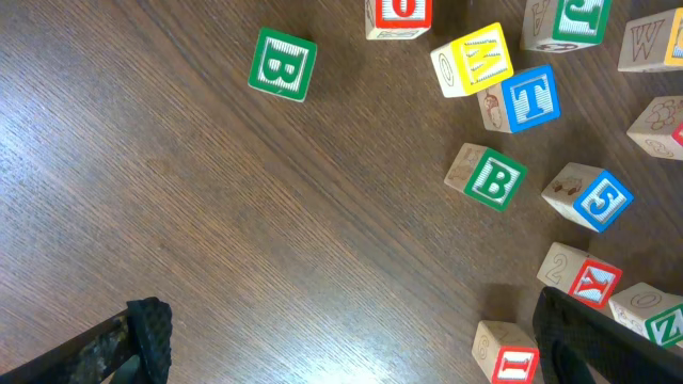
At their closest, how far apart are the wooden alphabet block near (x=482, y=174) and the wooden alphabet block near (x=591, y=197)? 4 cm
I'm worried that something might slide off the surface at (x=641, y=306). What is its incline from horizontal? 90 deg
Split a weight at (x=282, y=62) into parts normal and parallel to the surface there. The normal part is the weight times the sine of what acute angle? 89 deg
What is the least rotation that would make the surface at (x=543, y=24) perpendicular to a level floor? 2 deg
